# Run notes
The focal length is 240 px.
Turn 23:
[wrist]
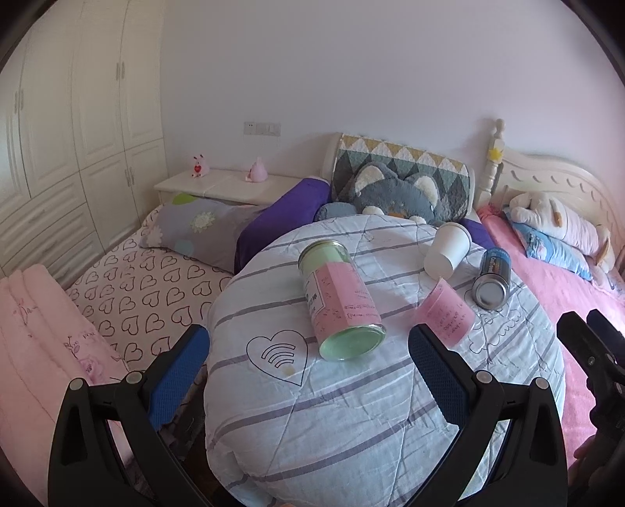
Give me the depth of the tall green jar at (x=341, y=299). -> 8.7 inches
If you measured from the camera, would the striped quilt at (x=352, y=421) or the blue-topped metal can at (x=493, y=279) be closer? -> the striped quilt
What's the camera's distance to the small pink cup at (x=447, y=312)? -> 8.8 inches
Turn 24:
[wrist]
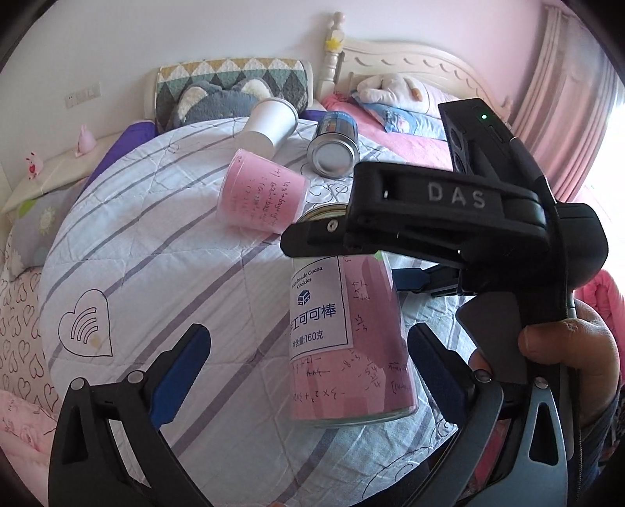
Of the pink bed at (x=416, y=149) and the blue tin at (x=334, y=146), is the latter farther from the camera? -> no
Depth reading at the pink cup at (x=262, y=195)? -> 7.1 inches
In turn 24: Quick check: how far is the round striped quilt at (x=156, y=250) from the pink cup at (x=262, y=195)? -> 4.2 inches
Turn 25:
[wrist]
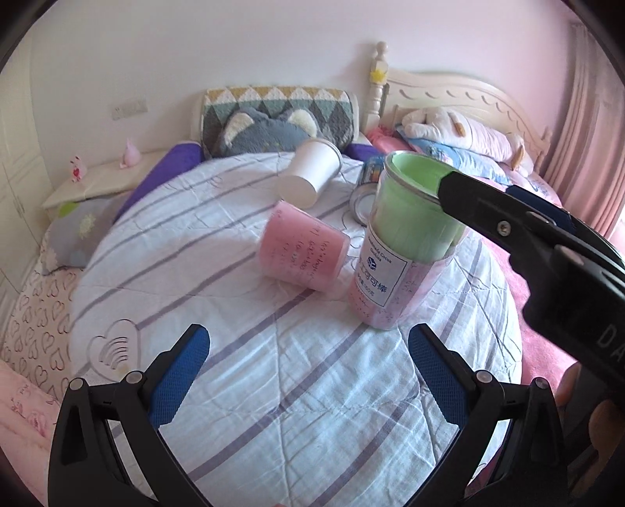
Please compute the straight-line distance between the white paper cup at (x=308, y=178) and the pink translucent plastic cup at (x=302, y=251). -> 5.0 inches
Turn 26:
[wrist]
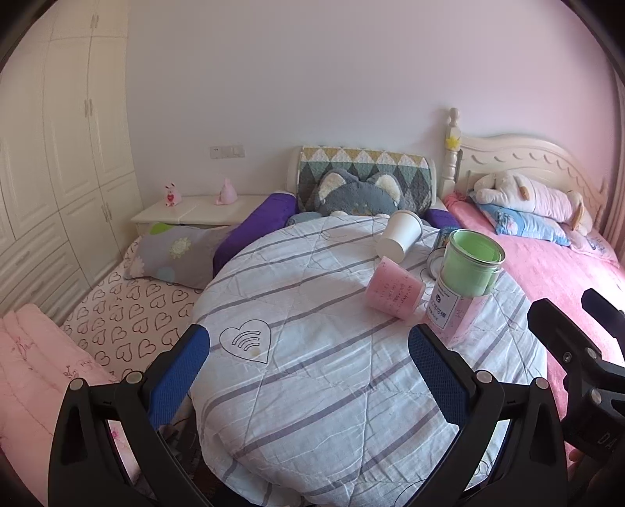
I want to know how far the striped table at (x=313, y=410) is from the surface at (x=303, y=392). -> 0.9 inches
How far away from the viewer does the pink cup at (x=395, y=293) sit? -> 10.8 inches
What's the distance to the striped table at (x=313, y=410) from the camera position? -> 7.6 inches
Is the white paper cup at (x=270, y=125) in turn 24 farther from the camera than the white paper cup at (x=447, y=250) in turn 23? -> no
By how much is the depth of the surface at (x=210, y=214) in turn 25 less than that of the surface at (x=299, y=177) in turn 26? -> 33.8 inches
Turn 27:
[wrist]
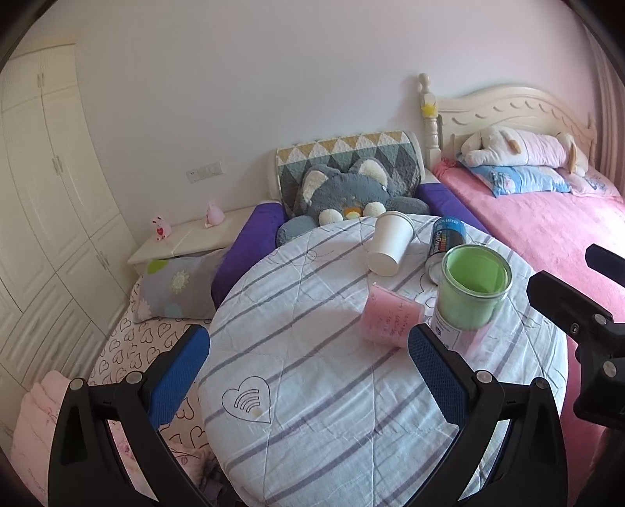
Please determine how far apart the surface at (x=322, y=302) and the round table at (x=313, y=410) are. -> 6.5 inches
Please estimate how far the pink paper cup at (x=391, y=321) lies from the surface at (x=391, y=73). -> 47.8 inches
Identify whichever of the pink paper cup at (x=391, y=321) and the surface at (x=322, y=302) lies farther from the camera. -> the surface at (x=322, y=302)
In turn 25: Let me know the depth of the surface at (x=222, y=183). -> 13.5 inches
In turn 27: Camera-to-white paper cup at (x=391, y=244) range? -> 13.7 inches
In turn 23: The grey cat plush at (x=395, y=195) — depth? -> 35.6 inches
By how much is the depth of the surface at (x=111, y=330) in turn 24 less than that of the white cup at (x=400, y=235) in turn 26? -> 10.0 inches
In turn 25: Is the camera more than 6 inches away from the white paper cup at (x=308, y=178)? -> yes
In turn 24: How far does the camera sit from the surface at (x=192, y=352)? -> 3.5 inches
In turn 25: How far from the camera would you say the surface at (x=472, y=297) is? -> 8.6 inches
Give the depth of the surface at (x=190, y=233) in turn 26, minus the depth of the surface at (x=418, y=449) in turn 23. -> 37.6 inches
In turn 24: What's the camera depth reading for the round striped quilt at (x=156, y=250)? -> 7.2 inches
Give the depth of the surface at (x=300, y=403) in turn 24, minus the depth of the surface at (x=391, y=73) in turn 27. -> -30.9 inches
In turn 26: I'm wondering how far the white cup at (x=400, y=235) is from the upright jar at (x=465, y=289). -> 7.8 inches
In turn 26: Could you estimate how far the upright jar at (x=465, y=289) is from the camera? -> 7.8 inches
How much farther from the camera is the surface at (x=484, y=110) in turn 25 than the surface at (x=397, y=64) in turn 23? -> 5.1 inches
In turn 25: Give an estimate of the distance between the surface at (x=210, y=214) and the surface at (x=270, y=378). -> 8.4 inches
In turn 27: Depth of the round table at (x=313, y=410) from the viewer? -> 8.7 inches
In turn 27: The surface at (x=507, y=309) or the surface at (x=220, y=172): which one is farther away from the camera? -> the surface at (x=220, y=172)
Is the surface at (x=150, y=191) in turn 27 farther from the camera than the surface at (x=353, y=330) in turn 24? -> yes
